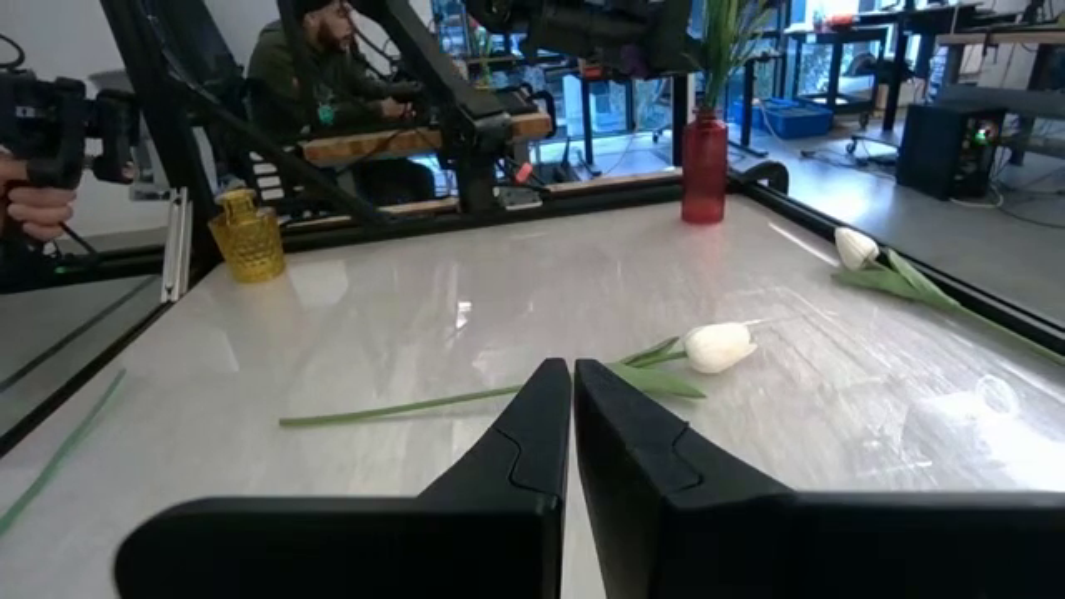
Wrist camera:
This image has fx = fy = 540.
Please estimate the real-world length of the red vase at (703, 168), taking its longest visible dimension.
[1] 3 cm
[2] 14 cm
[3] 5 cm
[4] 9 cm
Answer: [2] 14 cm
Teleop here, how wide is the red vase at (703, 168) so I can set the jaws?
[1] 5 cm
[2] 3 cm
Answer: [1] 5 cm
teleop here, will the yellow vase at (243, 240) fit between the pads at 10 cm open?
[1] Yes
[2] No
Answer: [1] Yes
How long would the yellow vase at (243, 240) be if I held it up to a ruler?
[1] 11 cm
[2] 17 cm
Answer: [1] 11 cm
